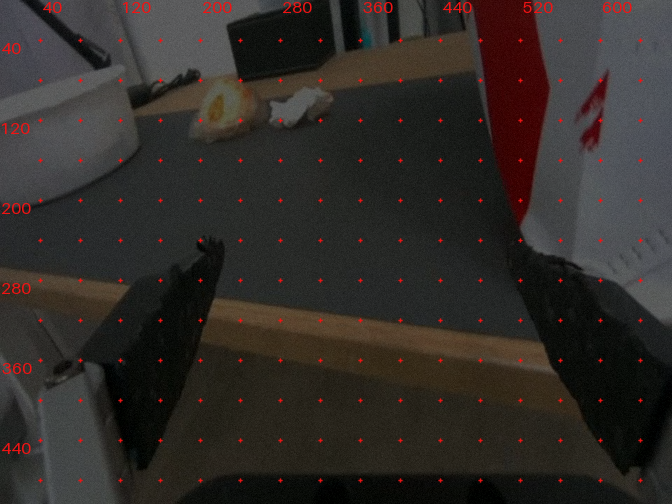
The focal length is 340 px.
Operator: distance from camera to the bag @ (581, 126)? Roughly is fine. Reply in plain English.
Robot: It's about 14 cm away.
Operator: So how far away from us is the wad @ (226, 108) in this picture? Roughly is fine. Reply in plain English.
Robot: 48 cm from the camera.
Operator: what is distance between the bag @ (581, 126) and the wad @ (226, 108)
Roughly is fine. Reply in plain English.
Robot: Looks like 44 cm.
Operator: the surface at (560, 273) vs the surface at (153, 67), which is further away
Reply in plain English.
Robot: The farther one is the surface at (153, 67).
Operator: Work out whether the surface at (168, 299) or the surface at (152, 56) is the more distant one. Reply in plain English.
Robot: The surface at (152, 56) sits farther back.
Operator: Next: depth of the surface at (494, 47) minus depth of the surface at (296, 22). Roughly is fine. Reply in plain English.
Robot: Just about -50 cm.
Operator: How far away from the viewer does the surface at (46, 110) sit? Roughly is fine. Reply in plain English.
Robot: The depth is 41 cm.
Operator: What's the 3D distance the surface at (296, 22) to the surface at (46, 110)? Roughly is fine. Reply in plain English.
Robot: About 44 cm, straight-line.
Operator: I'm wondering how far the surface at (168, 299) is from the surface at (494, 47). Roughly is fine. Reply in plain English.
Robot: 19 cm
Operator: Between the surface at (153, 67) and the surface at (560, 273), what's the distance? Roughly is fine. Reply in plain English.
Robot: Close to 121 cm.
